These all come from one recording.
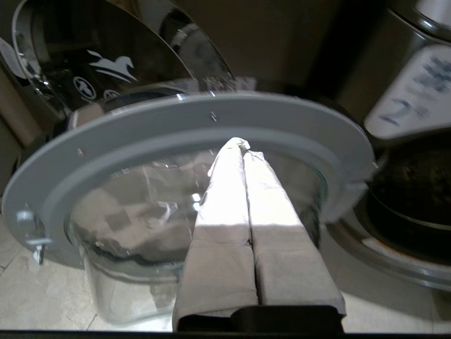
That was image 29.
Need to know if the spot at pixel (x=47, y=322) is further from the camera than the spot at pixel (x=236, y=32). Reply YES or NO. YES.
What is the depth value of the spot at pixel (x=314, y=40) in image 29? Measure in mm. 377
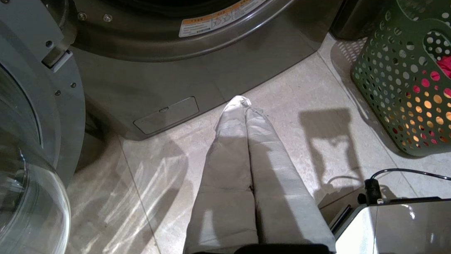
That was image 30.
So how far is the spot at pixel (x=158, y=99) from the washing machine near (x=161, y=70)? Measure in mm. 107
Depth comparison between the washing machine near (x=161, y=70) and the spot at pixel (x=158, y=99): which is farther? spot at pixel (x=158, y=99)
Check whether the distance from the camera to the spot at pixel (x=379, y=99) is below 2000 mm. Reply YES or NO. YES.
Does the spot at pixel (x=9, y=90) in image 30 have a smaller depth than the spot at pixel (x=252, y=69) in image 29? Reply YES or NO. YES.
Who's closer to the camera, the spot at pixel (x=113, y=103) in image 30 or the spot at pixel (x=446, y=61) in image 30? spot at pixel (x=113, y=103) in image 30
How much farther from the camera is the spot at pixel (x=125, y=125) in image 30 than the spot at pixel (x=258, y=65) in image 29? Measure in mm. 248
